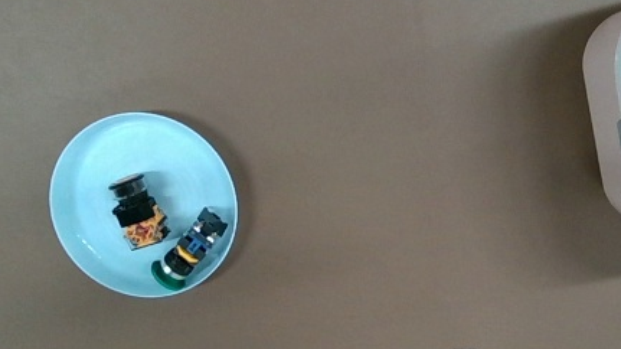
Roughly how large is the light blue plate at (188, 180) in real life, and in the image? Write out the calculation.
Real size ≈ 18.4 cm
Edge pixels: (49, 204), (237, 204)
Size in pixels = 237 - 49 = 188 px
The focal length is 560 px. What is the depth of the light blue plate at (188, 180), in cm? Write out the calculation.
Distance = focal length × real size / size in pixels = 560 × 18.4 / 188 = 54.8 cm
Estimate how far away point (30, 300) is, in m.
0.584
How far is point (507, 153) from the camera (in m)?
0.529
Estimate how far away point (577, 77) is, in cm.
51.3
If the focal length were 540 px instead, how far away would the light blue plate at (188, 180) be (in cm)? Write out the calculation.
Distance = focal length × real size / size in pixels = 540 × 18.4 / 188 = 52.9 cm
